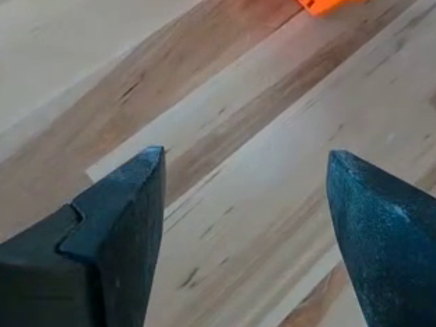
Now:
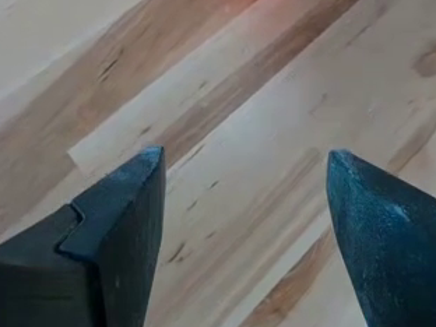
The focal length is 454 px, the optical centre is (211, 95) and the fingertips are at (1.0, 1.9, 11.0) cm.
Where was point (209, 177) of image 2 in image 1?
[225, 203]
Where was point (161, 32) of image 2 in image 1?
[183, 57]
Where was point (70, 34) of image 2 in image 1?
[94, 55]
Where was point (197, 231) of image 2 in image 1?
[211, 257]
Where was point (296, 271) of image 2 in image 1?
[308, 303]
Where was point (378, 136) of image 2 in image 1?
[395, 167]
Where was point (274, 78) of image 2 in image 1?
[292, 107]
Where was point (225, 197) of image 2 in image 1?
[240, 224]
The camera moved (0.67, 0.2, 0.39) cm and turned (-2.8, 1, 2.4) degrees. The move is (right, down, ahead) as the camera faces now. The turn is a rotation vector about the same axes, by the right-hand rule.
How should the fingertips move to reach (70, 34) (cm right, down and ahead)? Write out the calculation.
Same point in image 1: (94, 55)
Lens distortion: small
Without the rotation = (94, 55) rotated by (2.8, -1, -2.4) degrees = (83, 37)
Parallax in x = 83 - 70 = 13 px
Pixels from centre = 83 - 211 = -128 px
Depth = (focal length × move right - pixels from centre × move ahead) / parallax = (454 × 0.67 - (-128) × 0.39) / 13 = (304.18 - (-49.92)) / 13 = 354.1 / 13 = 27.2 cm
Right of the camera = (x - centre x) × depth / focal length = (70 - 211) × 27.2 / 454 = -8.4 cm
Down from the camera = (y - centre y) × depth / focal length = (34 - 95) × 27.2 / 454 = -3.7 cm
Offset = (right, down, depth) - fingertips = (-8.4, -3.7, 27.2) - (1.0, 1.9, 11.0) = (-9.4, -5.6, 16.2) cm
Between the fingers? no
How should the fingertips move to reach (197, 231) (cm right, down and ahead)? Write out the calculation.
Same point in image 1: (211, 257)
Lens distortion: small
Without the rotation = (211, 257) rotated by (2.8, -1, -2.4) degrees = (209, 232)
Parallax in x = 209 - 197 = 12 px
Pixels from centre = 209 - 211 = -2 px
Depth = (focal length × move right - pixels from centre × move ahead) / parallax = (454 × 0.67 - (-2) × 0.39) / 12 = (304.18 - (-0.78)) / 12 = 304.96 / 12 = 25.4 cm
Right of the camera = (x - centre x) × depth / focal length = (197 - 211) × 25.4 / 454 = -0.8 cm
Down from the camera = (y - centre y) × depth / focal length = (231 - 95) × 25.4 / 454 = 7.6 cm
Offset = (right, down, depth) - fingertips = (-0.8, 7.6, 25.4) - (1.0, 1.9, 11.0) = (-1.8, 5.7, 14.4) cm
Between the fingers? no
